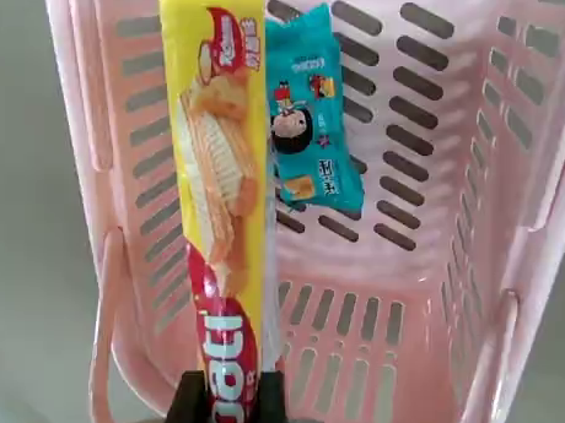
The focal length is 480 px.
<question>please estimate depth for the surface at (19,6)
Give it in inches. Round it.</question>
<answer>~14 in</answer>
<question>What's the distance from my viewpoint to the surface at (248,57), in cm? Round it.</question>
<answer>~11 cm</answer>
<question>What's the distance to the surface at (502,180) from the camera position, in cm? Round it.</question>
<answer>~21 cm</answer>
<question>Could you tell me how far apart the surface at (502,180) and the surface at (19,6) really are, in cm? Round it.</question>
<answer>~36 cm</answer>
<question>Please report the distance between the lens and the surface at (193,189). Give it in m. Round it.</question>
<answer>~0.11 m</answer>
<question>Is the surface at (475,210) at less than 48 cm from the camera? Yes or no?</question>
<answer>yes</answer>
